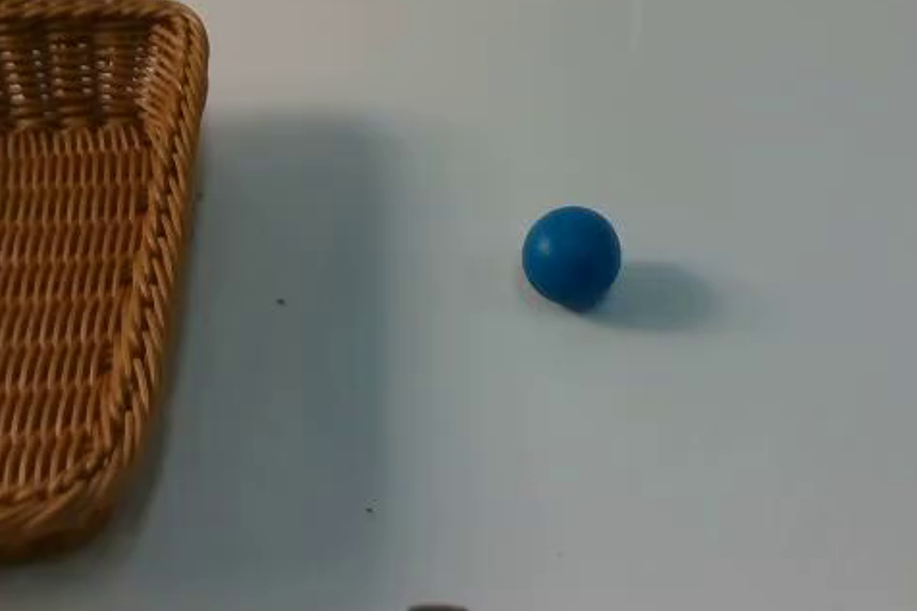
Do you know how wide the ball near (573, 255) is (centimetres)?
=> Somewhere near 4.4 cm.
